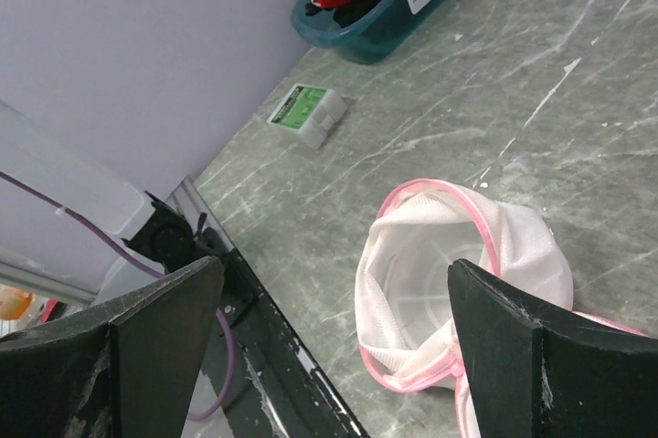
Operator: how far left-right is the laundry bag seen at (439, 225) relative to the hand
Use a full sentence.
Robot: The lateral offset of the laundry bag from the gripper fingertips is 3.3 inches to the right.
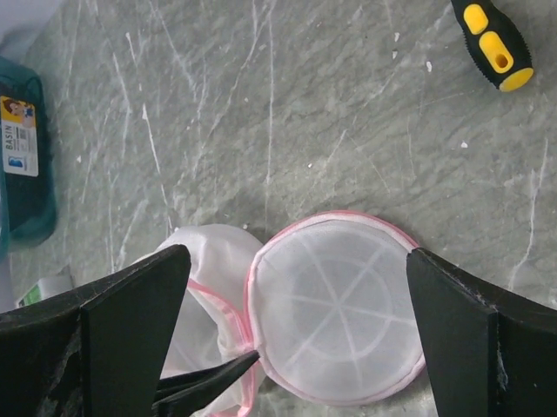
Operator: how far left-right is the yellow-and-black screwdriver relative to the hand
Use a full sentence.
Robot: The lateral offset of the yellow-and-black screwdriver from the gripper fingertips is 4.8 inches to the right.
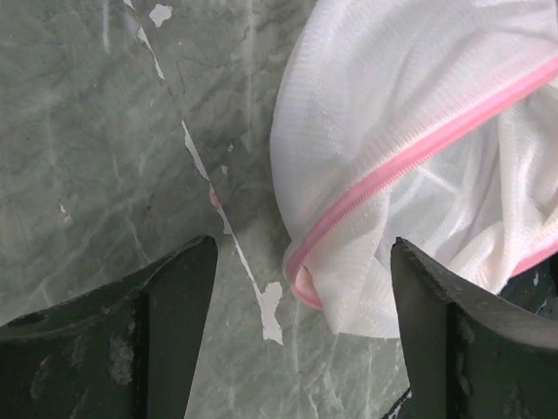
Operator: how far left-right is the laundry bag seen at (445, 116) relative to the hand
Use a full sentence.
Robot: The lateral offset of the laundry bag from the gripper fingertips is 1.8 inches to the right.
